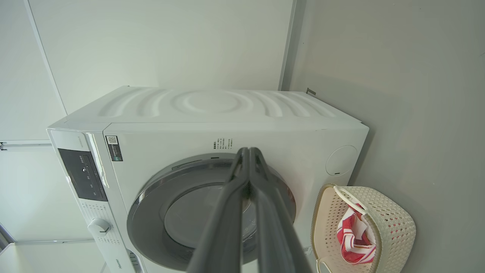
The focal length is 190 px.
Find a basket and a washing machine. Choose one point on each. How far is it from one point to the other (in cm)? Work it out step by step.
Basket: at (393, 226), depth ≈ 38.1 cm
Washing machine: at (147, 145), depth ≈ 40.2 cm
Difference across the image ≈ 55.3 cm
Depth difference = 40.2 - 38.1 = 2.1 cm
Distance = √(difference across the image² + depth difference²) = √(55.3² + 2.1²) = 55.3 cm
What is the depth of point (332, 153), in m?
0.478
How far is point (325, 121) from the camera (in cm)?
49.3
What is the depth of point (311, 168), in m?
0.492
